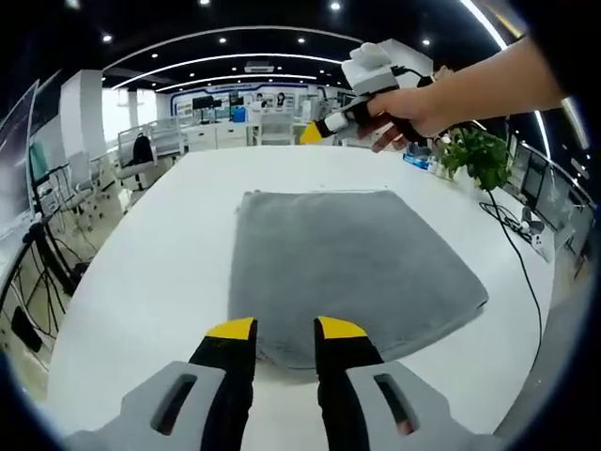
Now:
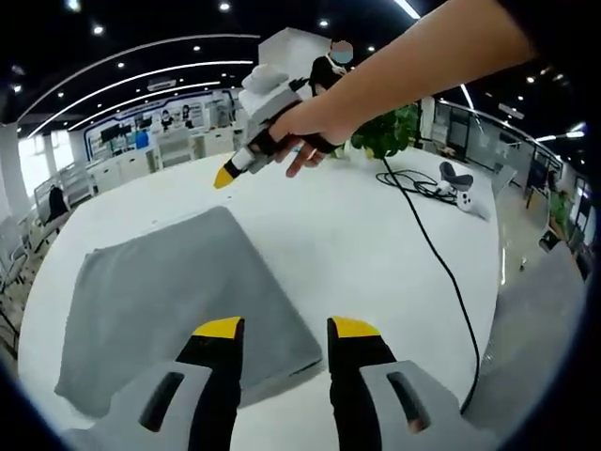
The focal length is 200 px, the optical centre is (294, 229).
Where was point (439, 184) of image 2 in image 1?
[522, 224]
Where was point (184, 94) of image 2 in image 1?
[279, 82]
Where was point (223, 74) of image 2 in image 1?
[321, 71]
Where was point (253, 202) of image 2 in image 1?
[406, 197]
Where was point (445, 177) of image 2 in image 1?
[525, 219]
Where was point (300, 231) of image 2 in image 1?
[450, 228]
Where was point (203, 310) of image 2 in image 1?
[412, 263]
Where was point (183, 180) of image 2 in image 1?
[323, 160]
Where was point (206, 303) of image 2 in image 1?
[412, 259]
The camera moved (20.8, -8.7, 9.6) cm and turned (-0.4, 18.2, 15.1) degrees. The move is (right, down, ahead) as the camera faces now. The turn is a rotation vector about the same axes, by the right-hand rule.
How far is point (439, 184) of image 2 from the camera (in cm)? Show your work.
Same point in image 1: (522, 224)
Lens distortion: too large to triangulate
Depth ≈ 52.2 cm
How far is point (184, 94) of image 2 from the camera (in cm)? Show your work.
Same point in image 1: (279, 82)
Lens distortion: too large to triangulate
Depth ≈ 442.5 cm
